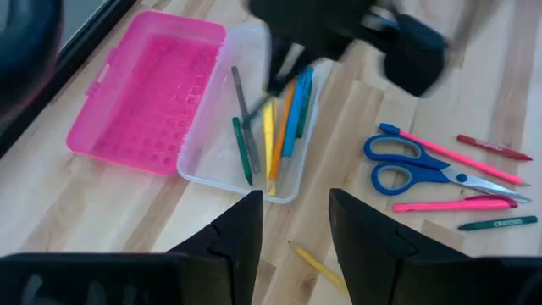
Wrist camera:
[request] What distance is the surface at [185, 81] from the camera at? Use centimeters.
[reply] 36.7 centimeters.
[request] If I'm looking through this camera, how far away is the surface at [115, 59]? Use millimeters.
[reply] 351 millimeters.
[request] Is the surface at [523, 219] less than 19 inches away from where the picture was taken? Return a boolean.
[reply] True
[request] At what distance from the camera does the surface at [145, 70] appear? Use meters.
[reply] 0.370 meters.
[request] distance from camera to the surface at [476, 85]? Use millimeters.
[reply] 371 millimeters.
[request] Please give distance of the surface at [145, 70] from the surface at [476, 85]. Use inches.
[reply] 17.8 inches.
